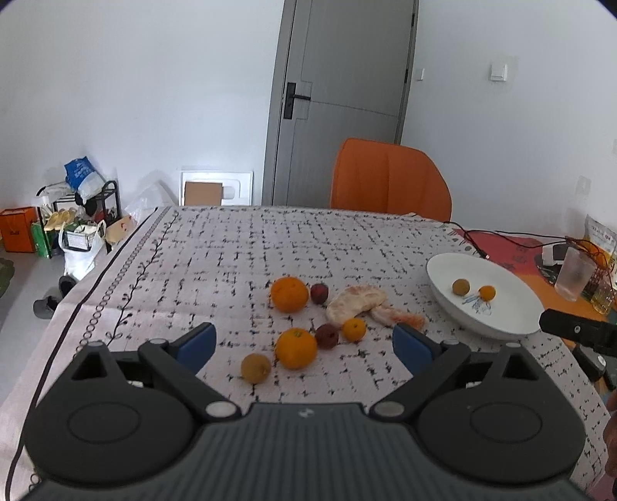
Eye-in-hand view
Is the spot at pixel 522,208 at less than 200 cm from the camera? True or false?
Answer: True.
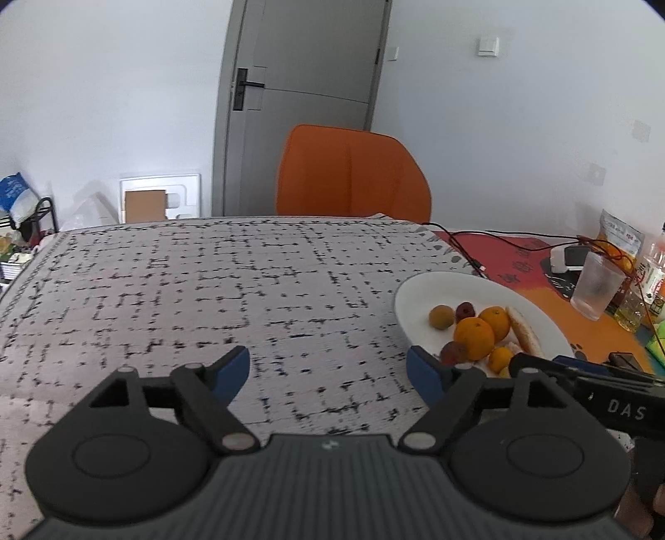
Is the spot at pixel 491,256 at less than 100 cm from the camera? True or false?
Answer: True.
